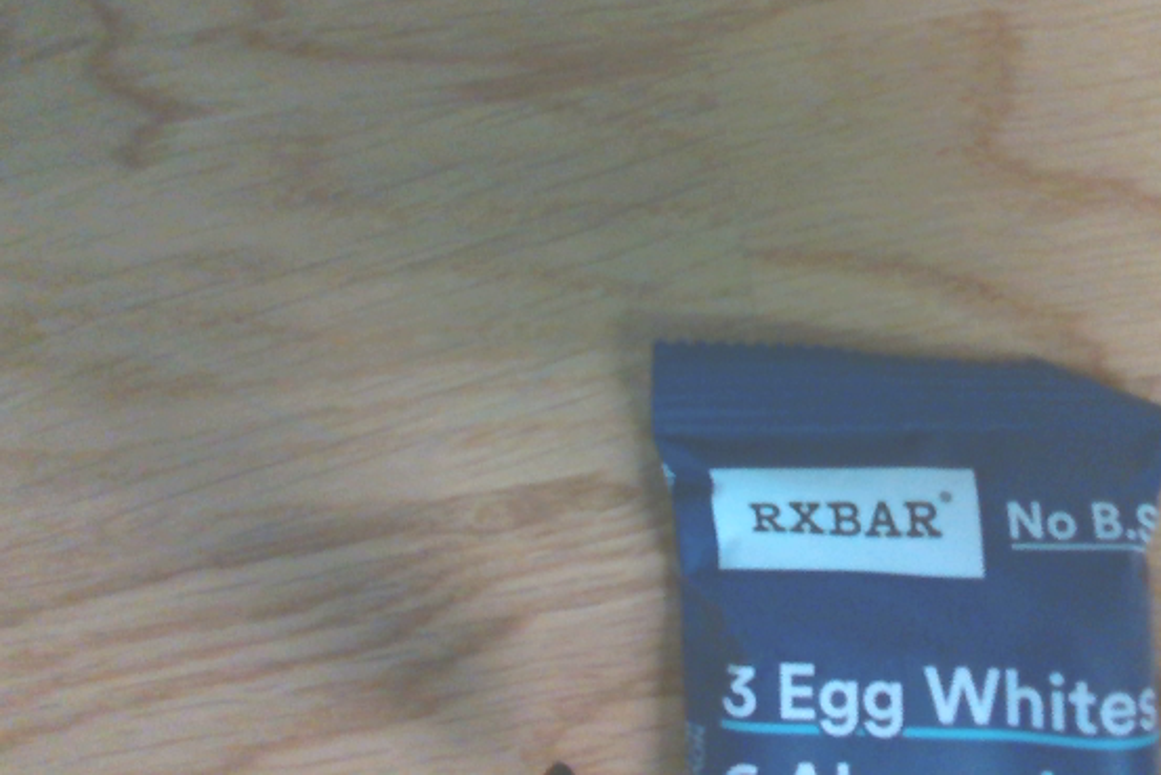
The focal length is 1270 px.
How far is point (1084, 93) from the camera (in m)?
0.186
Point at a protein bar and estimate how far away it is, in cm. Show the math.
Location: (924, 584)
Edges: (678, 557), (1146, 577)
Span in pixels = sqrt((1146 - 678)**2 + (577 - 557)**2) = 468 px
Actual span ~ 6.3 cm
Distance from the camera = focal length * actual span / span in pixels = 1270 * 6.3 / 468 = 17.1 cm
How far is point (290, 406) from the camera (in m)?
0.186
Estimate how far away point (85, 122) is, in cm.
19.0
